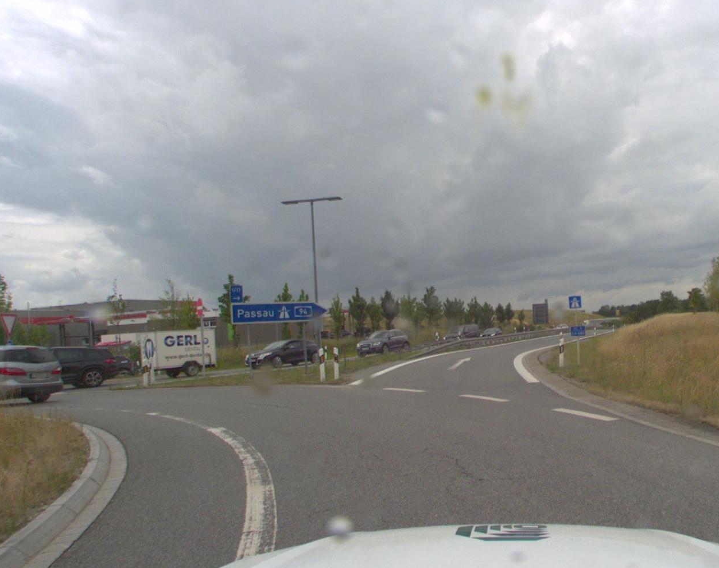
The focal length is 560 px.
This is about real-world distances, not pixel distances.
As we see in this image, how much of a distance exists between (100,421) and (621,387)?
10.2m

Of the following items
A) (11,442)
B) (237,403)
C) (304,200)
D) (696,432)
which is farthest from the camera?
(304,200)

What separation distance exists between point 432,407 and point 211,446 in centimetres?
391

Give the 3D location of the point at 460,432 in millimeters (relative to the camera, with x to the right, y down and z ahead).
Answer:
(1447, 2064, 7664)

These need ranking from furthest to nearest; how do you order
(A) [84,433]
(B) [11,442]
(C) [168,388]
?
(C) [168,388], (A) [84,433], (B) [11,442]

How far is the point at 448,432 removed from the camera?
7.64 metres

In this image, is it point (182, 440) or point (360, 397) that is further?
point (360, 397)

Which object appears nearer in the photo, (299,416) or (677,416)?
(677,416)

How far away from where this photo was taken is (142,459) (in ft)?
24.7

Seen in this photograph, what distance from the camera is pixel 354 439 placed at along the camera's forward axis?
303 inches

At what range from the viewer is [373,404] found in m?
11.1

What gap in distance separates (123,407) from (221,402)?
2273 millimetres

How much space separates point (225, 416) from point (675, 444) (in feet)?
26.2

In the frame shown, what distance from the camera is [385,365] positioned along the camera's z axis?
81.0 feet

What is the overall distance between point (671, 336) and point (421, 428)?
778 inches

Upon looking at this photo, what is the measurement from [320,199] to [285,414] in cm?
1497

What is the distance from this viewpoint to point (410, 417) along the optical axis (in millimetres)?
9174

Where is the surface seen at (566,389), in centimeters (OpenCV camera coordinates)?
(460, 230, 1159)

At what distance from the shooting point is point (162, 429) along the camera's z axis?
390 inches

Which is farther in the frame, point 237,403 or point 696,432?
point 237,403

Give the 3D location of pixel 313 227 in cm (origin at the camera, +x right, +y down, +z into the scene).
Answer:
(-164, -230, 2452)

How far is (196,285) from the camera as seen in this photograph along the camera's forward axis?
21908mm

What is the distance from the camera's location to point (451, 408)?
979cm
